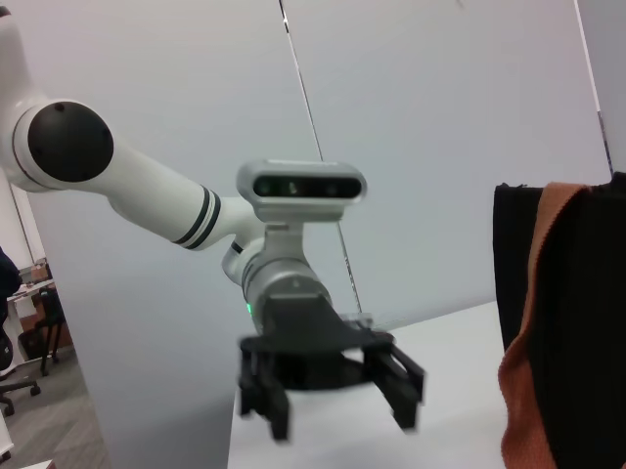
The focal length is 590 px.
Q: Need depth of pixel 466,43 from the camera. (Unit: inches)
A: 32.8 in
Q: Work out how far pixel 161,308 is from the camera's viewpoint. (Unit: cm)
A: 82.5 cm
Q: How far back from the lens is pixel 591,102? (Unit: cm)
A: 86.1 cm
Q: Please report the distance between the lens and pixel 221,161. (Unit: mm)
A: 819 mm
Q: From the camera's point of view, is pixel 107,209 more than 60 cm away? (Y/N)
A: Y
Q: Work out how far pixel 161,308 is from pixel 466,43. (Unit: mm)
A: 562 mm
